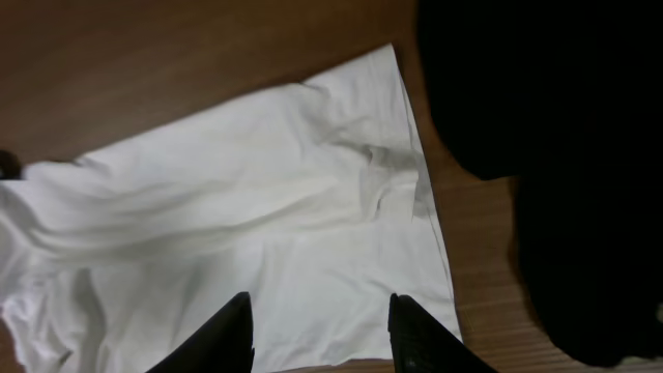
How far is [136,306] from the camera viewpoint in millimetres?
427

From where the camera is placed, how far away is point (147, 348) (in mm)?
431

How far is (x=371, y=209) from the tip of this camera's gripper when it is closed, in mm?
258

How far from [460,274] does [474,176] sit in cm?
10.0

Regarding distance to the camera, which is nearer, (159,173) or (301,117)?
(301,117)

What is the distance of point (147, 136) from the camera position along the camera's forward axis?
39.3 centimetres

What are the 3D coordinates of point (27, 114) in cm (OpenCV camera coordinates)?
(-38.4, -9.1, 42.5)

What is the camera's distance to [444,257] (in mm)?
339

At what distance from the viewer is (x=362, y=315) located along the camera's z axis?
0.364 m

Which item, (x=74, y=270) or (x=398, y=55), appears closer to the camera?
(x=398, y=55)

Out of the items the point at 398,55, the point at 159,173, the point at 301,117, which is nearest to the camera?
the point at 398,55

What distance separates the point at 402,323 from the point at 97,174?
45.3cm

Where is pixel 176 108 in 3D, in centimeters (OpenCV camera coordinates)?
(-17.3, -8.8, 38.1)

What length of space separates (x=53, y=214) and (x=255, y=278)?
290mm

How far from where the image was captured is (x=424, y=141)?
0.331 meters

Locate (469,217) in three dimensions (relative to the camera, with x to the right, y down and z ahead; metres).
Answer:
(0.139, 0.031, 0.330)

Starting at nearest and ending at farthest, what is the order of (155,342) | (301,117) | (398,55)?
(398,55) → (301,117) → (155,342)

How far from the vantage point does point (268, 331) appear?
1.281 ft

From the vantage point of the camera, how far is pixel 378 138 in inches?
13.35

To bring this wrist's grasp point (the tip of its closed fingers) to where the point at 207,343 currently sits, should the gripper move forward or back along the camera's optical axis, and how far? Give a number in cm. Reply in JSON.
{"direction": "back", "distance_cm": 3.2}

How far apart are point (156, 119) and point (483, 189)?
363 millimetres

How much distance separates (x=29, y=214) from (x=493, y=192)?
573 millimetres

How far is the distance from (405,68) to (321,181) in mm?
140

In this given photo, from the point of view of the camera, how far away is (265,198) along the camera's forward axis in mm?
372

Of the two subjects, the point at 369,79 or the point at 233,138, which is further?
the point at 233,138

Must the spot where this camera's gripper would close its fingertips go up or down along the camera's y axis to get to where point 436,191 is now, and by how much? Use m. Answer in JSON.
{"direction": "up", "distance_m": 0.029}

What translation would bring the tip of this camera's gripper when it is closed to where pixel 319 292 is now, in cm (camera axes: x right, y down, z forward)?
(-0.9, 8.4, 27.7)
